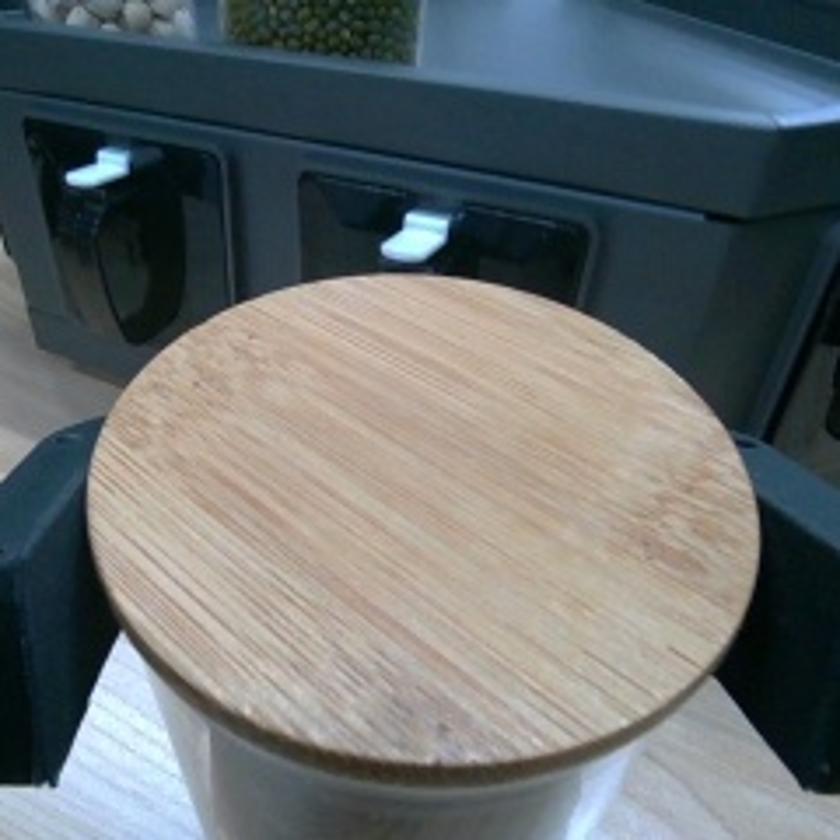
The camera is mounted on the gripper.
The true width of the bamboo lid is 5.3 centimetres.
Measured from the camera, the bamboo lid is 6.1 centimetres away.
